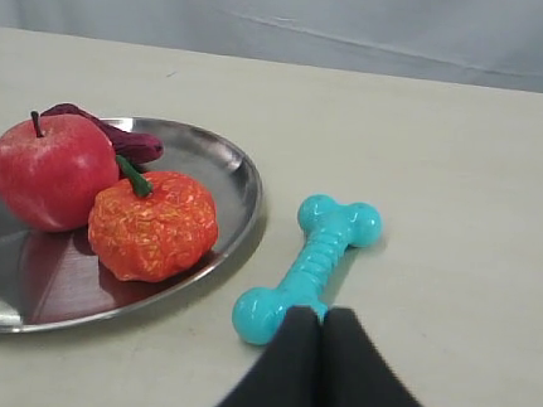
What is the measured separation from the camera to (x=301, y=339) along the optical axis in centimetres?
10.0

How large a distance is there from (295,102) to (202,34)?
37.4cm

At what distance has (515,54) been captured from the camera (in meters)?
0.808

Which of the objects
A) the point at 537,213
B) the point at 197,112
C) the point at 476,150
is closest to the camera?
the point at 537,213

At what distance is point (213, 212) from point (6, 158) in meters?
0.134

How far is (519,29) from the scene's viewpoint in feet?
2.588

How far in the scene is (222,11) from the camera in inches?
35.81

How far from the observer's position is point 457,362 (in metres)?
0.331

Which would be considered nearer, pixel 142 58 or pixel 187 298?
pixel 187 298

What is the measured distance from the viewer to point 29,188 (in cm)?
39.7

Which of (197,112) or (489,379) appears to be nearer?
(489,379)

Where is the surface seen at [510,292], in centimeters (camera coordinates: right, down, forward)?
(14.6, 5.5, 37.5)

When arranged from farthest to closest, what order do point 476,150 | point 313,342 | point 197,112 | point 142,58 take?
point 142,58, point 197,112, point 476,150, point 313,342

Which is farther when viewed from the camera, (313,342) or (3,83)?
(3,83)

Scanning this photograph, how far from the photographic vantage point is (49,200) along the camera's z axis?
15.75 inches

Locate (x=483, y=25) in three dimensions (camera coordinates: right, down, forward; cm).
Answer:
(27.9, -23.4, 80.4)

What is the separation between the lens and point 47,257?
0.410 m

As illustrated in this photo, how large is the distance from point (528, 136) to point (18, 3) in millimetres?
795

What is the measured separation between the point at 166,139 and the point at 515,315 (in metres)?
0.313

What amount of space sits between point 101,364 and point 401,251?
19.9cm

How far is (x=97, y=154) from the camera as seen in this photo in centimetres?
41.2

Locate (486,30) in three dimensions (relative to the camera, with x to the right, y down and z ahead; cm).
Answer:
(28.4, -22.8, 80.7)

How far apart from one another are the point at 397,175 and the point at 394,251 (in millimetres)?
100
